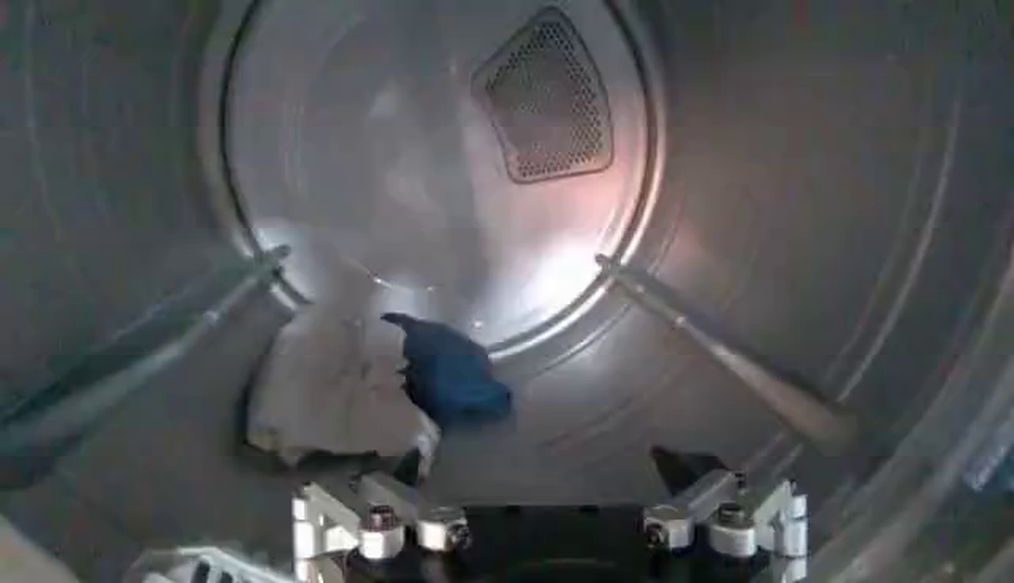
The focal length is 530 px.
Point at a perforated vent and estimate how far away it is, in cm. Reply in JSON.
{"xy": [541, 92], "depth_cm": 6.5}
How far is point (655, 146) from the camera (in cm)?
6.6
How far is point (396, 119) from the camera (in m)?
0.064
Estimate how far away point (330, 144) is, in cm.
6.4
